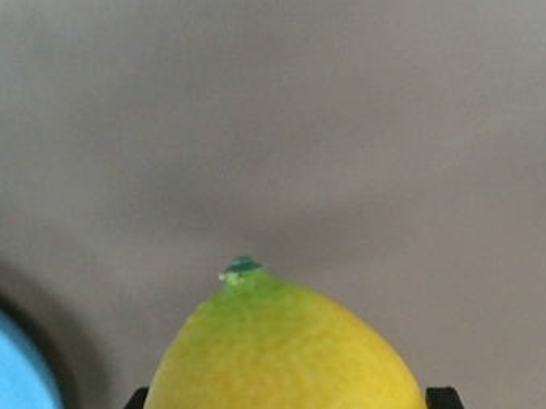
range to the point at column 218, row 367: 126 mm
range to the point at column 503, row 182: 261 mm
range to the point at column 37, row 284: 335 mm
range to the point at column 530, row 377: 309 mm
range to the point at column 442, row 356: 312 mm
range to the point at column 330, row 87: 254 mm
